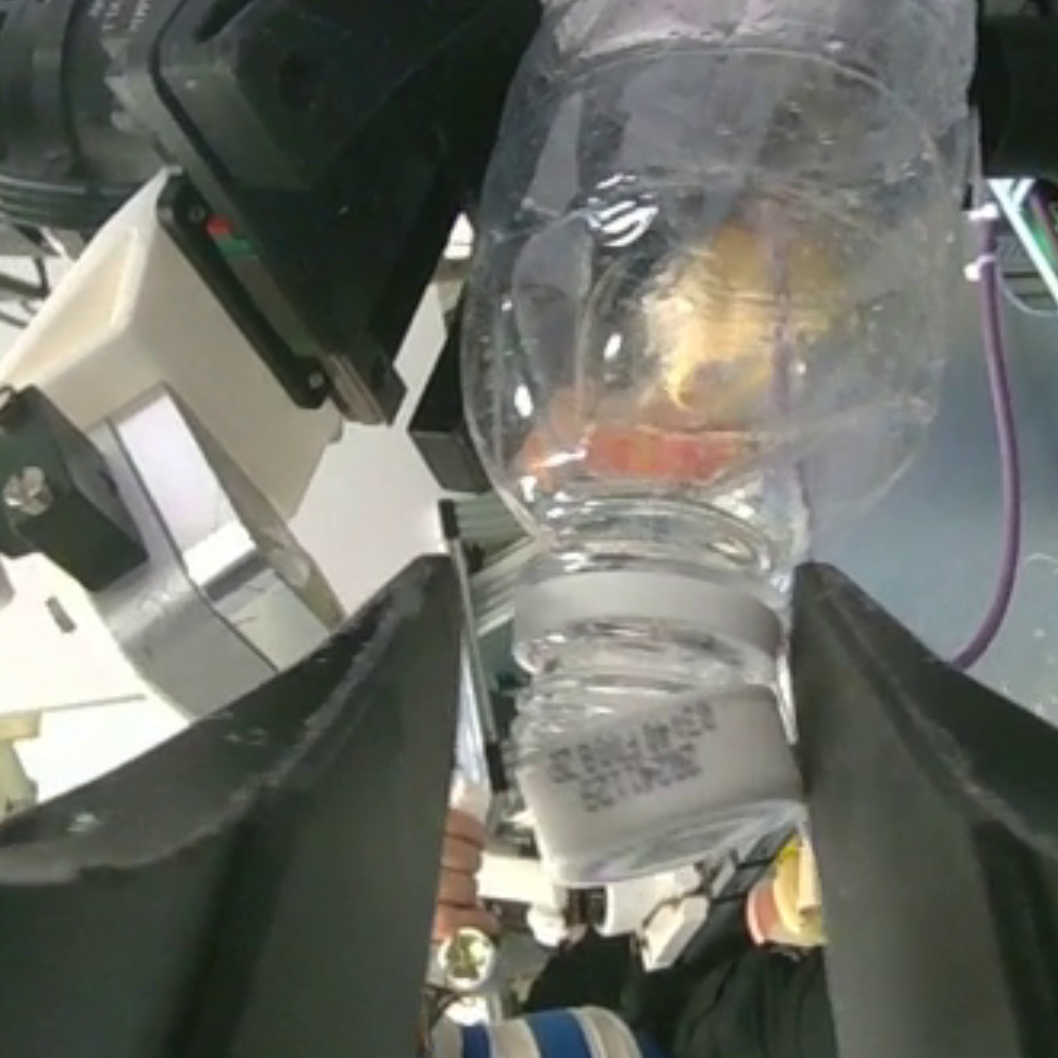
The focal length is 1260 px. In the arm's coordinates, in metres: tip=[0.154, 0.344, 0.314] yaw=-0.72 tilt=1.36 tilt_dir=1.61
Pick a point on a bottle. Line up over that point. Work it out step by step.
Bottle: pixel (704, 337)
Where the gripper would land: (614, 563)
Gap right in the picture ≈ -0.001 m
Gap up in the picture ≈ 0.027 m
Picture right, in the arm's axes = (cos(yaw), sin(yaw)) = (cos(-0.72), sin(-0.72)) = (0.752, -0.659)
Picture up, in the arm's axes = (-sin(yaw), cos(yaw)) = (0.659, 0.752)
Move = gap right × picture right + gap up × picture up = -0.001 × (0.752, -0.659) + 0.027 × (0.659, 0.752) = (0.017, 0.021) m
Goal = tip + move = (0.154, 0.344) + (0.017, 0.021) = (0.171, 0.365) m
Distance to move = √(0.017² + 0.021²) = 0.027 m
Lined up before the move (within 0.02 m)? 0.027 ≥ 0.02, so no
